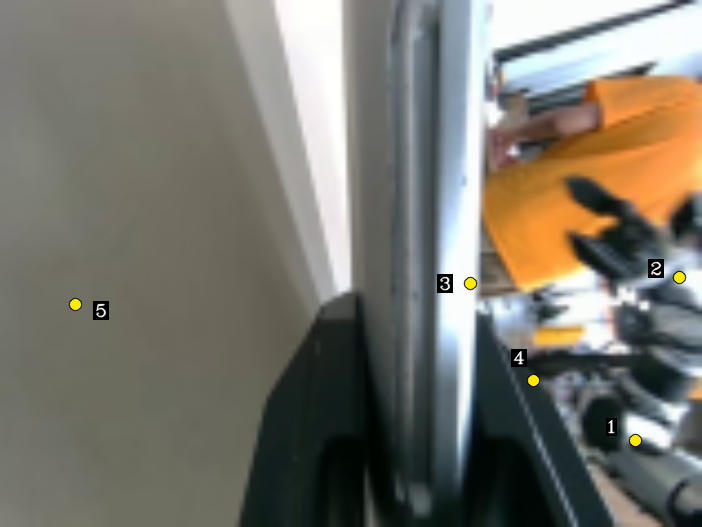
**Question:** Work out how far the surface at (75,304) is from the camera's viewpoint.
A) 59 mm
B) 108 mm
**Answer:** B) 108 mm

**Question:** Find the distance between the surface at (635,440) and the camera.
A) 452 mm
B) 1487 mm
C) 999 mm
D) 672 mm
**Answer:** A) 452 mm

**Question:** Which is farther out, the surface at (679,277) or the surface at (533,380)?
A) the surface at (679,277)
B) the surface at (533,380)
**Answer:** A) the surface at (679,277)

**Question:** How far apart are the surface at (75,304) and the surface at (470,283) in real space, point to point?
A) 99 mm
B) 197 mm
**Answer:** A) 99 mm

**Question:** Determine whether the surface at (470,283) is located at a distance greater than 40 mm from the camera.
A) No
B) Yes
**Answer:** B) Yes

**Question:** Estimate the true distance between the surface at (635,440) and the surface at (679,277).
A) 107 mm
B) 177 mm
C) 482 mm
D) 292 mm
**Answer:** B) 177 mm

